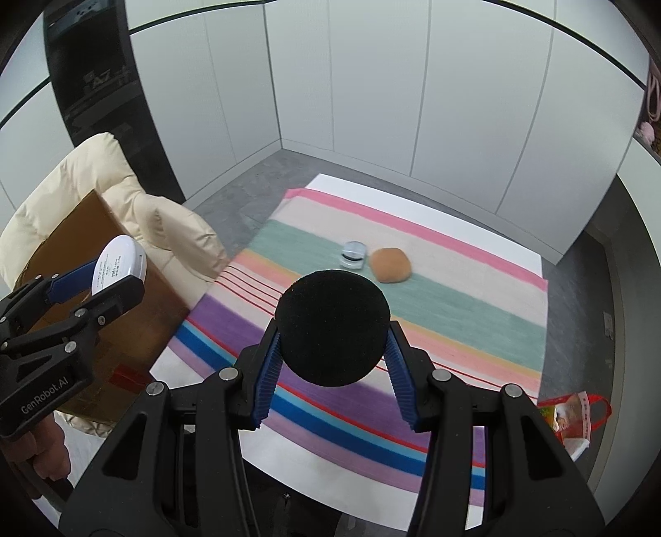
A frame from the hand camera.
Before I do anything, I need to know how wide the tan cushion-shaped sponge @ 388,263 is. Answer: Maybe 65 millimetres.
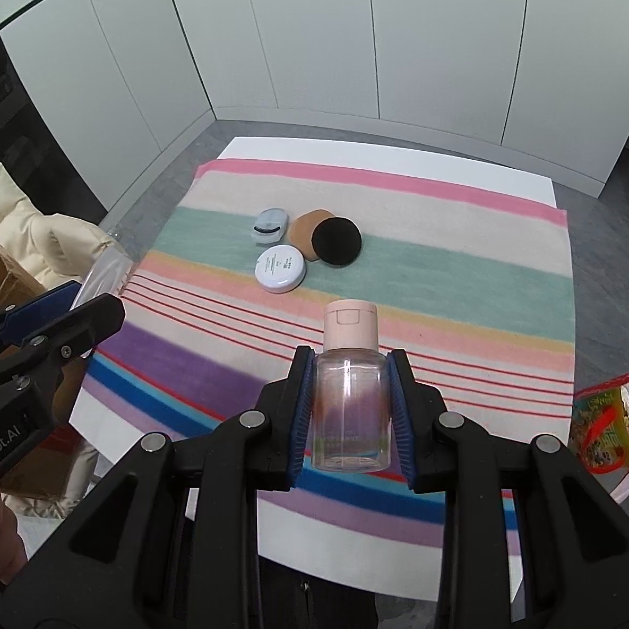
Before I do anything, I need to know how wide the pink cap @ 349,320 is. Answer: Maybe 19 millimetres.
